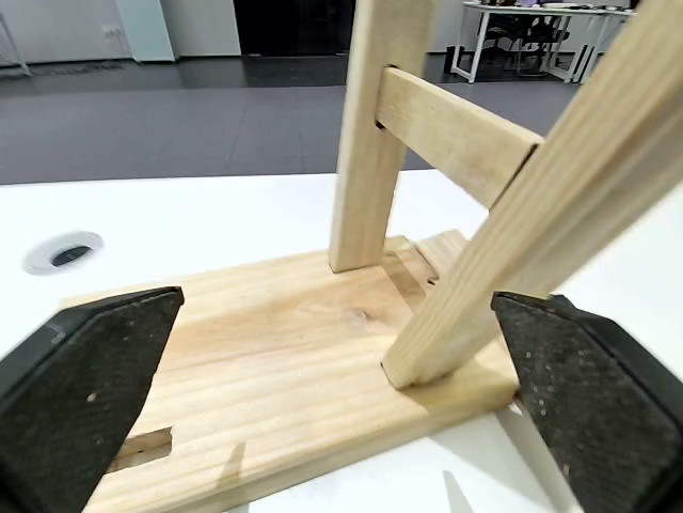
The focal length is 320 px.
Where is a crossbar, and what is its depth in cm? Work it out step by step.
Position in the image: (454, 128)
Endpoints: (423, 158), (468, 101)
Size in the image = √((468 − 423)² + (158 − 101)²) = 73 px
Physical size ≈ 2.9 cm
Distance = focal length × physical size ÷ size in the image = 320 × 2.9 ÷ 73 = 12.7 cm
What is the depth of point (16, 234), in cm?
29.5
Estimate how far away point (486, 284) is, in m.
0.11
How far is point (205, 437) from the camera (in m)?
0.15
